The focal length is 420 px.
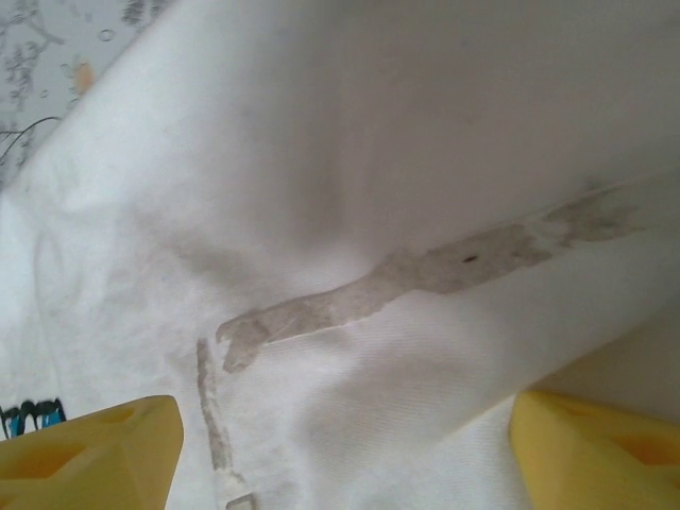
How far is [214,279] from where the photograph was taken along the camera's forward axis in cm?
14.4

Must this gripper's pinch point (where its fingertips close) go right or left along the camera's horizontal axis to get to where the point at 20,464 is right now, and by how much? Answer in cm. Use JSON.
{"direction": "left", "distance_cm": 5.4}

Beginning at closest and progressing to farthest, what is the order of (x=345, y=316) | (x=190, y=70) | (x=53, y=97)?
(x=345, y=316)
(x=190, y=70)
(x=53, y=97)

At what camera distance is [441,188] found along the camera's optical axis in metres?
0.10

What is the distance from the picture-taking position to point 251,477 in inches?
5.70

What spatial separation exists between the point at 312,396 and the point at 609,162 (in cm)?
9.6

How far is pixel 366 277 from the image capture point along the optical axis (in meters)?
0.11

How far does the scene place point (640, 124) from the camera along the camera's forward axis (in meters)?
0.08

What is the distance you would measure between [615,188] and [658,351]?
0.03 meters

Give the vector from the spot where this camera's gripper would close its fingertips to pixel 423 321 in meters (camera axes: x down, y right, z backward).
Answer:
(-0.019, 0.018, -0.008)

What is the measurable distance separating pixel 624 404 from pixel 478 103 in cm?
6.9

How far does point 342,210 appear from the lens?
113mm

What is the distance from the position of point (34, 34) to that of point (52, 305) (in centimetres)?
13.1

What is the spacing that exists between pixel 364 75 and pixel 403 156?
2.3cm

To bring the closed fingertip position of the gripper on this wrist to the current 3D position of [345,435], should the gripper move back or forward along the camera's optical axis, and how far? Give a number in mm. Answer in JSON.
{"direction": "forward", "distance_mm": 27}

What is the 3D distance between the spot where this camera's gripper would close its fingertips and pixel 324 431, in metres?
0.04

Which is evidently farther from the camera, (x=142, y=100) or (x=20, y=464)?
(x=142, y=100)

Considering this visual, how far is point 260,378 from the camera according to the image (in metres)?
0.14

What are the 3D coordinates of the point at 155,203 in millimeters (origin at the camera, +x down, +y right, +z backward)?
(-19, -71, -157)

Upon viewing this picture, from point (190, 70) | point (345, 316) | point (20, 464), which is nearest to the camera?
point (20, 464)

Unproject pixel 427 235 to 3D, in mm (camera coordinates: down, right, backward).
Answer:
(-5, 20, -101)

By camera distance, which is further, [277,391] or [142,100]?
[142,100]

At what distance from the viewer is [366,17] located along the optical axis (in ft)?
0.34

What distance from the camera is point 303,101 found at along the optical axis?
11.6 cm

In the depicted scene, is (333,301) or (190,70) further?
(190,70)

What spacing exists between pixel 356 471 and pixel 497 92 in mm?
107

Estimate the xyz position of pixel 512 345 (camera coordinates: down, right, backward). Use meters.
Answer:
(0.020, 0.037, -0.091)
